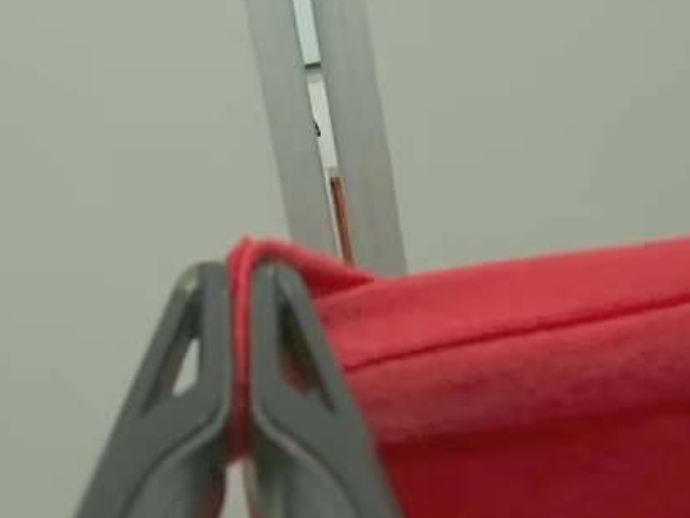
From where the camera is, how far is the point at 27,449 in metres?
0.560

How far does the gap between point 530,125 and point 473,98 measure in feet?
0.150

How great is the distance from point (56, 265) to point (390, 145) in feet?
0.817

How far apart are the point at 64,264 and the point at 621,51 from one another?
0.418m

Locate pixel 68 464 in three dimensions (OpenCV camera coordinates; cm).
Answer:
(-19.6, 14.7, 56.7)

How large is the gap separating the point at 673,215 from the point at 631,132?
2.70 inches

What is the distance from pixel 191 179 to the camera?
0.571m

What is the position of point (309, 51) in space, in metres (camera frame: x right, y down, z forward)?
(-0.026, -0.146, 0.581)

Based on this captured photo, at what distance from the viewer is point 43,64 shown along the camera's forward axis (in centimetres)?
53.6

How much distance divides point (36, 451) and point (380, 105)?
0.346m

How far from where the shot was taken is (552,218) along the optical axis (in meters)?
0.620

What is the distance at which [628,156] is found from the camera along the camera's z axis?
625mm

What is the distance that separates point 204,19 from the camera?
0.559 m

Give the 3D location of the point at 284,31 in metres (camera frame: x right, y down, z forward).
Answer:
(-0.043, -0.159, 0.572)

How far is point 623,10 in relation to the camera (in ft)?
1.996

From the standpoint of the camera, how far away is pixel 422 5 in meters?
0.579

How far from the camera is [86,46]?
21.34 inches
